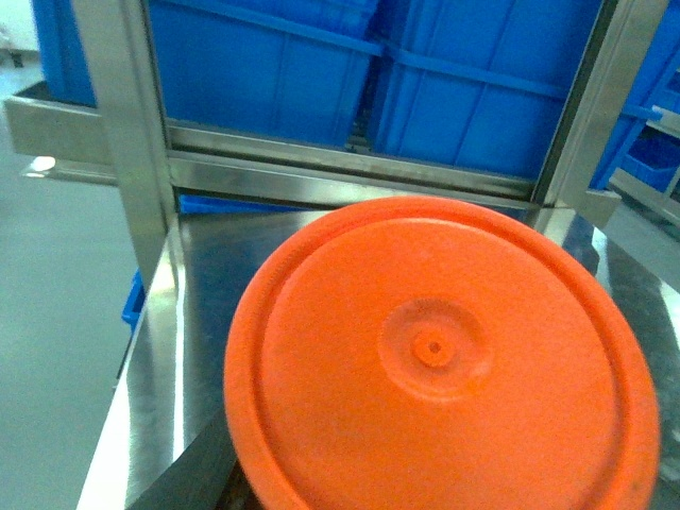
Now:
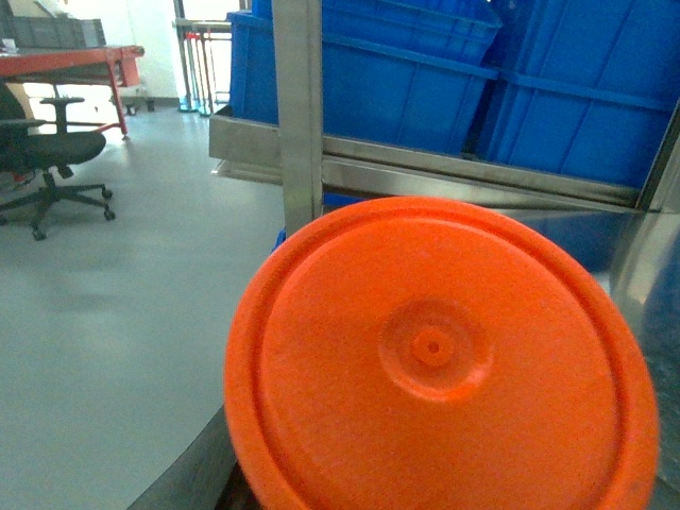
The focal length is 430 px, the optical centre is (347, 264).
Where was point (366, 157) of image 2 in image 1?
[229, 151]
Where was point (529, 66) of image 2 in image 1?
[416, 43]
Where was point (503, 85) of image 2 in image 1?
[389, 63]
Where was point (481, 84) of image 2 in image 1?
[366, 61]
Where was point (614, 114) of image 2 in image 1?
[508, 100]
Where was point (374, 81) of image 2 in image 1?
[235, 54]
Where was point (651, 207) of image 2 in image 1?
[546, 202]
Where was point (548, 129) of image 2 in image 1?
[440, 115]
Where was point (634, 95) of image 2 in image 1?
[528, 79]
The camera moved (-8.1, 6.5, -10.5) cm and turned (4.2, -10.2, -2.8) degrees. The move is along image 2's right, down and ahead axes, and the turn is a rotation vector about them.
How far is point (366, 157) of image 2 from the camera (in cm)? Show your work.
Same point in image 1: (229, 151)
Lens distortion: small
Corrected for the turn = (229, 151) rotated by (-4.2, 10.2, 2.8) degrees = (314, 184)
Disparity in x = 314 − 366 = -52 px
Pixels from centre = 314 − 347 = -33 px
Depth = (focal length × move right − pixels from centre × move ahead) / disparity = (430 × (-8.1) − (-33) × (-10.5)) / (-52) = (-3483 − 346.5) / (-52) = -3829.5 / (-52) = 73.6 cm
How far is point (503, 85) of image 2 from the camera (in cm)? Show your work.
Same point in image 1: (389, 63)
Lens distortion: small
Corrected for the turn = (389, 63) rotated by (-4.2, 10.2, 2.8) degrees = (475, 98)
Disparity in x = 475 − 503 = -28 px
Pixels from centre = 475 − 347 = 128 px
Depth = (focal length × move right − pixels from centre × move ahead) / disparity = (430 × (-8.1) − 128 × (-10.5)) / (-28) = (-3483 − (-1344)) / (-28) = -2139 / (-28) = 76.4 cm
